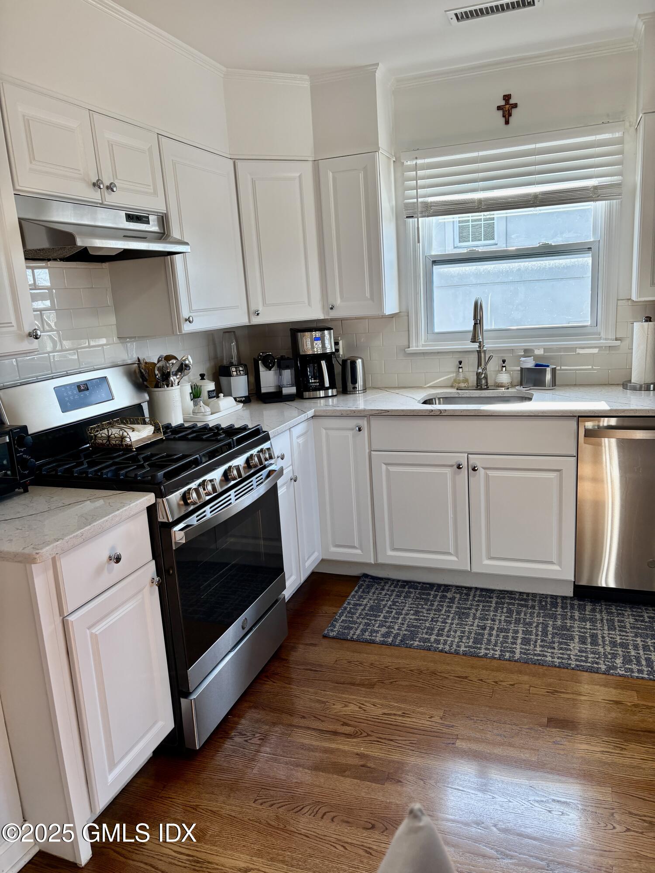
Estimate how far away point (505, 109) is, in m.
3.163
